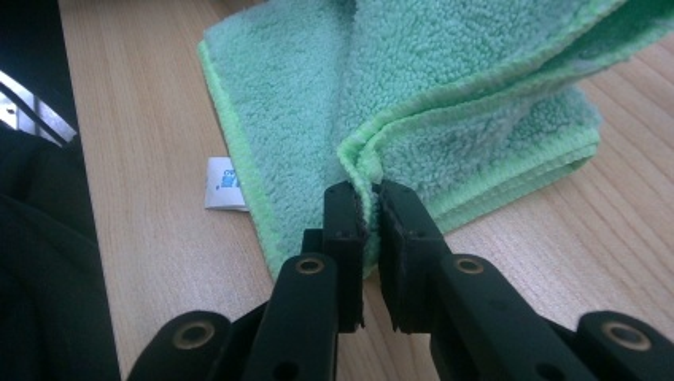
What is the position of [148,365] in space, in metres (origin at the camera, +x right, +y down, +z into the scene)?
(-0.026, 0.025, 0.048)

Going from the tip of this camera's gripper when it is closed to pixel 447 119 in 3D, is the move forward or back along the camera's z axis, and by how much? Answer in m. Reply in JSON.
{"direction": "back", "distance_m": 0.023}

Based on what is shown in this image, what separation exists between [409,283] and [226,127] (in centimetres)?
9.2

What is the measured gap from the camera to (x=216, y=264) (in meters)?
0.126

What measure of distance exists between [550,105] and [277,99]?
0.089 meters

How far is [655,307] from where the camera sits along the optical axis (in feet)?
0.327

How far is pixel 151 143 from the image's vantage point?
0.153 metres

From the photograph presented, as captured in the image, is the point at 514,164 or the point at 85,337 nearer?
the point at 514,164

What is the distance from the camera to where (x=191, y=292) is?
123 millimetres

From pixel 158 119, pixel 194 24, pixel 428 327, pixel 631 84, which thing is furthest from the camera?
pixel 194 24

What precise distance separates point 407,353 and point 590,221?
0.073 metres

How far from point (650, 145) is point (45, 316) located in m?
0.237

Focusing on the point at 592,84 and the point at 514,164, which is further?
the point at 592,84

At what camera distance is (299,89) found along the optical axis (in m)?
0.129

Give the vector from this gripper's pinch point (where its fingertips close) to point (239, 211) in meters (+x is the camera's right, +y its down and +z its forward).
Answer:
(-0.046, 0.002, 0.021)

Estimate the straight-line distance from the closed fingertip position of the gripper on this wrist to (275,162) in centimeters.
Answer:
3.3

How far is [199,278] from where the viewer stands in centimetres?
12.5

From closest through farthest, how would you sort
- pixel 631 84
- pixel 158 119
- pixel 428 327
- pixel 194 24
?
pixel 428 327, pixel 631 84, pixel 158 119, pixel 194 24

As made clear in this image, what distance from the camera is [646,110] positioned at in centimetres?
12.3

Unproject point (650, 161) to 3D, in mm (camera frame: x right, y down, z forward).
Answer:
(106, -10, 116)

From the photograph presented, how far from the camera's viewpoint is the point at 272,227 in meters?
0.105

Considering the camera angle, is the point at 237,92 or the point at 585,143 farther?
the point at 237,92

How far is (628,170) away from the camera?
0.379 feet

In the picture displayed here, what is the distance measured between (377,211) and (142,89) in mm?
142

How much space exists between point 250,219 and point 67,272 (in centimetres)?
8.7

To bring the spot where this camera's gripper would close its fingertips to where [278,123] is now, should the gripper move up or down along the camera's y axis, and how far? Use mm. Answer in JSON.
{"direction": "up", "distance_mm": 31}

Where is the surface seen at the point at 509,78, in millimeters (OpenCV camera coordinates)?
(44, -28, 87)
